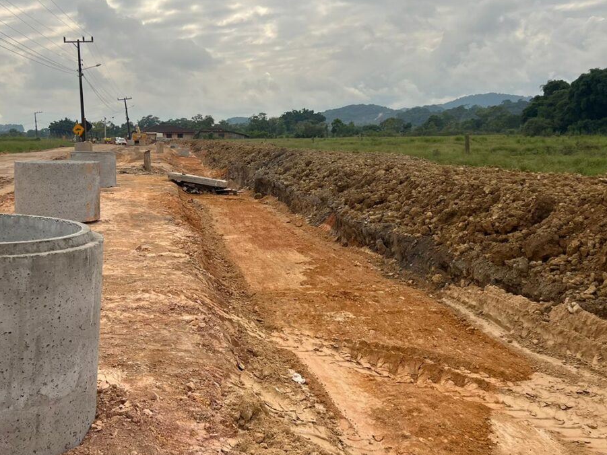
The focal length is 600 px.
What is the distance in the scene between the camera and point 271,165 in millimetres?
27438

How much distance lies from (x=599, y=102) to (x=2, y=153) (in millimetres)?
53164

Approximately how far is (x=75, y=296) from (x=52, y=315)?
19cm

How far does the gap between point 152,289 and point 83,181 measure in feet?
15.1

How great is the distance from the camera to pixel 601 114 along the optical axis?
179ft

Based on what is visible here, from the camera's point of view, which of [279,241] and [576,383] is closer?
[576,383]

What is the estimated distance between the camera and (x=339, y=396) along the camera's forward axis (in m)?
6.23

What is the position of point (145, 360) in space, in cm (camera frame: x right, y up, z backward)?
(-136, -114, -508)

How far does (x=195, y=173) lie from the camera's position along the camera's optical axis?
35.6m

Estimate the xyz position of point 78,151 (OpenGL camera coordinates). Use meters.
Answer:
(-7.36, 2.47, -18.79)

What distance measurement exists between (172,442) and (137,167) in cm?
2575

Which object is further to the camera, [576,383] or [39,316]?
[576,383]

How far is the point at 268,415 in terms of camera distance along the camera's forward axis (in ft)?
16.0

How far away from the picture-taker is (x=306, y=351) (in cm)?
744

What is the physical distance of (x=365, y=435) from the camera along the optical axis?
5.48 m

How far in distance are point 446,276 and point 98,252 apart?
7758 mm

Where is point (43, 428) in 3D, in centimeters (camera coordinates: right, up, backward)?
(-149, -115, -336)

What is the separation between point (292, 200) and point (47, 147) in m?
62.2

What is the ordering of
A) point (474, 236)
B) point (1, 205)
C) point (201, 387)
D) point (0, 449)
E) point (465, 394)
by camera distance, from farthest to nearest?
point (1, 205), point (474, 236), point (465, 394), point (201, 387), point (0, 449)

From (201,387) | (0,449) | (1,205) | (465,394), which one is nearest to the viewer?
(0,449)

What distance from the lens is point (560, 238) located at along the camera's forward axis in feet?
30.2

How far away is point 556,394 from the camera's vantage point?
668 cm
